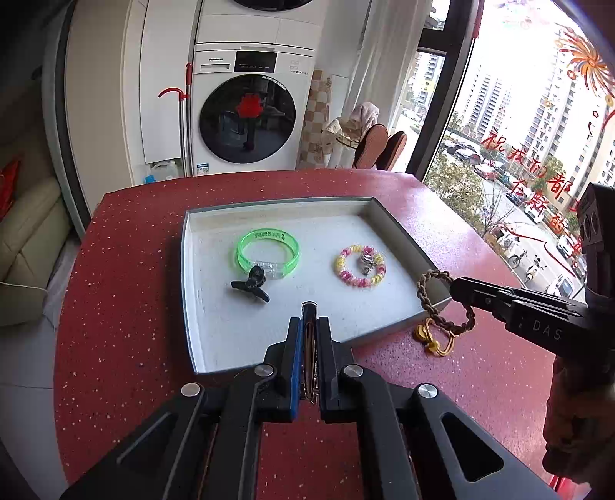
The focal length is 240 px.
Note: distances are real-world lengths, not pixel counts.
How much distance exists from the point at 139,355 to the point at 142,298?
6.9cm

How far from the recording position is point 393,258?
32.5cm

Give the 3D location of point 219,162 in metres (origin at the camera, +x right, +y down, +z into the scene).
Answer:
(-0.488, -0.541, 1.129)

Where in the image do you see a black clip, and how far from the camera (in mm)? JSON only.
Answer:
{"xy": [251, 285], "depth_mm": 233}

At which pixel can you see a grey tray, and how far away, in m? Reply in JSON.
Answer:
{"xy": [185, 269], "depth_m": 0.216}

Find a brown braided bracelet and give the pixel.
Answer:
[421,298]

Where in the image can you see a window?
[538,135]

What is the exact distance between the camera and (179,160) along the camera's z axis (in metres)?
1.033

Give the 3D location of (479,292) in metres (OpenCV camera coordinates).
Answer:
(0.126, 0.022, 0.143)

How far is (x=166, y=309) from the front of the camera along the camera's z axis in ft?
0.702

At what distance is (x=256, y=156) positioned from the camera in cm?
118.4

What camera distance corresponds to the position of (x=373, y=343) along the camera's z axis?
232 millimetres

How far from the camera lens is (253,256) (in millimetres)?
281

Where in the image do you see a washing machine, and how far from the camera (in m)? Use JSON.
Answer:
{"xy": [246, 115], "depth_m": 0.981}

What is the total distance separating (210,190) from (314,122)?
1.107 m

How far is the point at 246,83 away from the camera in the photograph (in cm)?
85.5

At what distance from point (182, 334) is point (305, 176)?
0.378 m

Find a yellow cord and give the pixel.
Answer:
(429,339)

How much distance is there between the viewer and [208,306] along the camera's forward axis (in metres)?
0.225

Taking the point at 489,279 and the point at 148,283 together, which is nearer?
the point at 148,283

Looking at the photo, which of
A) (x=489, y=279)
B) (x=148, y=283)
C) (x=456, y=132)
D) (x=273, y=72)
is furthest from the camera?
(x=456, y=132)

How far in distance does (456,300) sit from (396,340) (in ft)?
0.308

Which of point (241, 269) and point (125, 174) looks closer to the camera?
point (241, 269)
